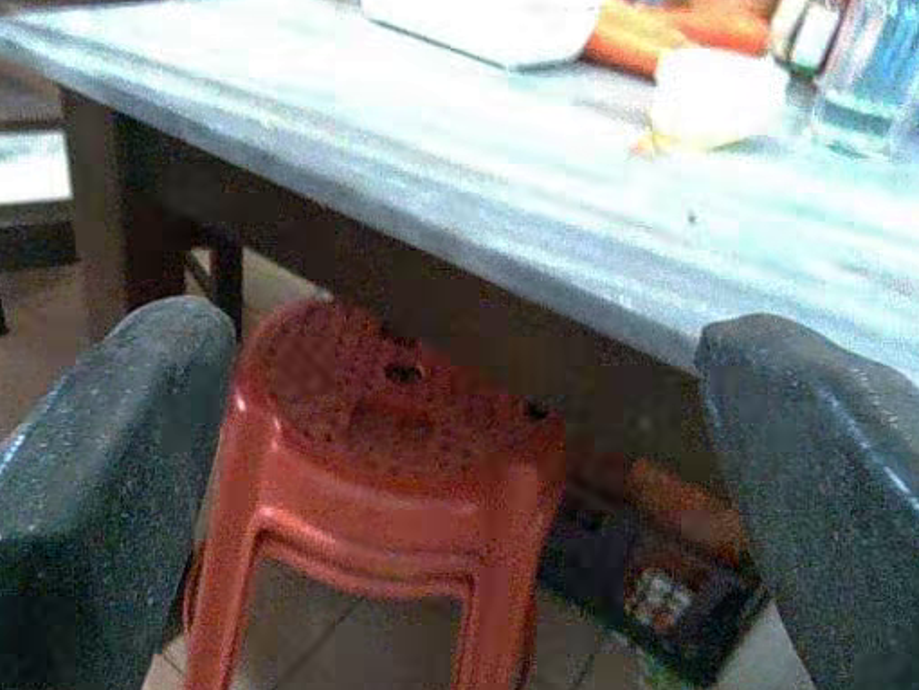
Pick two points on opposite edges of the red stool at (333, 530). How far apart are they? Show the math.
Actual size ~ 27.6 cm
Edges: (213, 506), (534, 572)
Size in the image = sqrt((534 - 213)**2 + (572 - 506)**2) = 328 px
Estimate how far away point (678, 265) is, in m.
0.311
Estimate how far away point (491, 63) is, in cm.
58.2
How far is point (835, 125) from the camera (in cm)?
50.8
